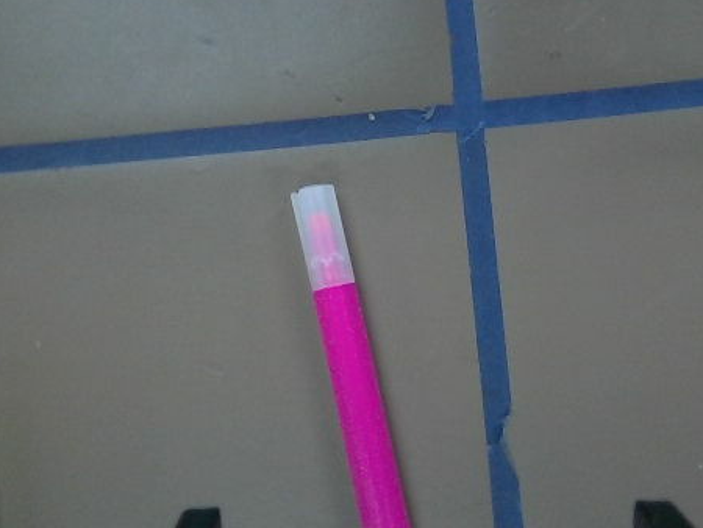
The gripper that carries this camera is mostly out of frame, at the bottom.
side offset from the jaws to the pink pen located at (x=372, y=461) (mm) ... left: 11
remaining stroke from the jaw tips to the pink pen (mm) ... 81
